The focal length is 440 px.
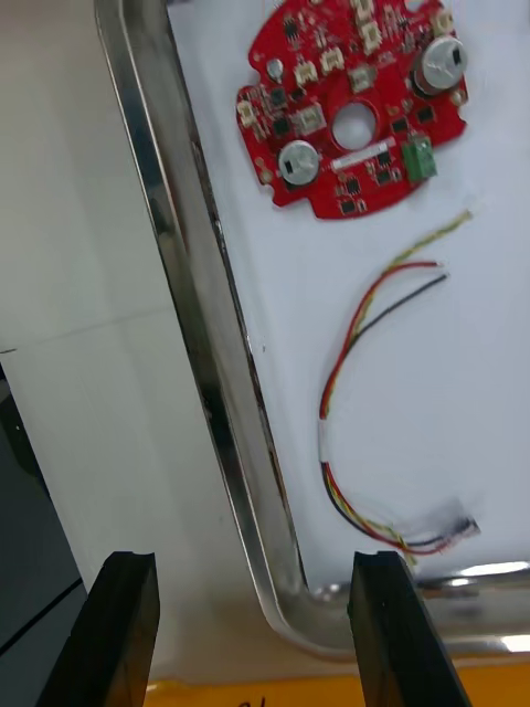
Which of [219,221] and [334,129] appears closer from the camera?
[334,129]

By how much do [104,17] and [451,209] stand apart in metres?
0.162

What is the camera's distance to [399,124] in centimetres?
18.0

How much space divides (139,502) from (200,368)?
11.1 centimetres

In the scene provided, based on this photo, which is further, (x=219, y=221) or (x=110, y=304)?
(x=110, y=304)

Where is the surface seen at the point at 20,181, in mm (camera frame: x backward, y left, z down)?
(-223, 121, -89)

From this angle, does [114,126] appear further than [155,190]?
Yes

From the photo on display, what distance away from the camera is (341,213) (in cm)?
19.6

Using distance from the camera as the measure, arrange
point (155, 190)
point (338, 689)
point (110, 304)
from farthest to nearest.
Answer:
1. point (338, 689)
2. point (110, 304)
3. point (155, 190)

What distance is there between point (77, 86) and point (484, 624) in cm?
32.8

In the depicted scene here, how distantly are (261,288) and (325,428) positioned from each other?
7.8cm

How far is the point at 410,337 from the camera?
20.6cm

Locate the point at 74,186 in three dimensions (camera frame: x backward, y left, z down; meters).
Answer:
(-0.219, 0.091, -0.084)

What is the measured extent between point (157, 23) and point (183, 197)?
7.4 cm

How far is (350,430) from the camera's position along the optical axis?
0.728 ft

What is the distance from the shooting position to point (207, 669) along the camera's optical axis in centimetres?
27.7

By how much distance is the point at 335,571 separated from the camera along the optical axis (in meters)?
0.242

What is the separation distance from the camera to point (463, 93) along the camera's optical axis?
0.574 ft

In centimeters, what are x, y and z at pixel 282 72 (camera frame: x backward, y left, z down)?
(-17.3, -1.1, -11.2)

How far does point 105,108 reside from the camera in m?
0.207

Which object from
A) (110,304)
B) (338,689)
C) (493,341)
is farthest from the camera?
(338,689)

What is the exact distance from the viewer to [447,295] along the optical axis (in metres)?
0.200

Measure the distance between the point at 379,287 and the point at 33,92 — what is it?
193mm
